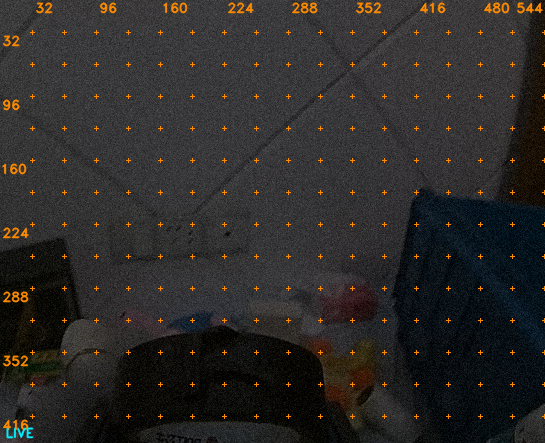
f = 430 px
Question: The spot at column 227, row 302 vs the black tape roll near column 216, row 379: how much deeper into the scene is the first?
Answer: By about 73.2 centimetres.

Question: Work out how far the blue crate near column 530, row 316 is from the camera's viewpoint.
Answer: Maybe 36.4 centimetres.

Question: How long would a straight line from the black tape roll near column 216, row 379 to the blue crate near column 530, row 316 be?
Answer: 39.4 centimetres

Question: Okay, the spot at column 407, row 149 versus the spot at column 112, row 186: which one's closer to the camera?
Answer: The spot at column 112, row 186 is closest.

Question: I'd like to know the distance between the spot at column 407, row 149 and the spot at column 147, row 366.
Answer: I'd say 81.5 centimetres.

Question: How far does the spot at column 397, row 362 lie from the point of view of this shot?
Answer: Somewhere near 69.3 centimetres.

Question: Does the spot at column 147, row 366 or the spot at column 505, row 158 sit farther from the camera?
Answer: The spot at column 505, row 158 sits farther back.

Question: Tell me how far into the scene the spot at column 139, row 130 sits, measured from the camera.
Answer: I'd estimate 65.9 centimetres.

